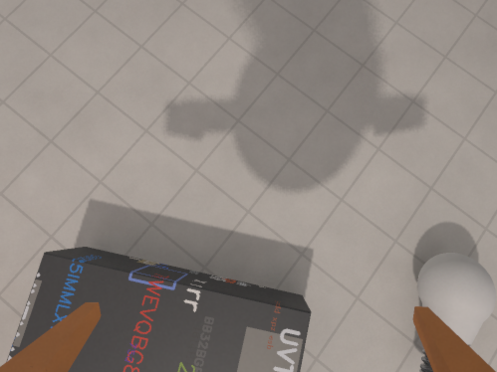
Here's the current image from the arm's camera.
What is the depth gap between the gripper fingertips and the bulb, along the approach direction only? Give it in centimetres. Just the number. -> 7.3
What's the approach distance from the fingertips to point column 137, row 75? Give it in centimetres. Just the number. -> 17.2
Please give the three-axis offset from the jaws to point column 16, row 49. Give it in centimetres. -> 19.4 to the left, 8.0 up, 17.6 forward
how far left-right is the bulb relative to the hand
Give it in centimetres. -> 10.9 to the right
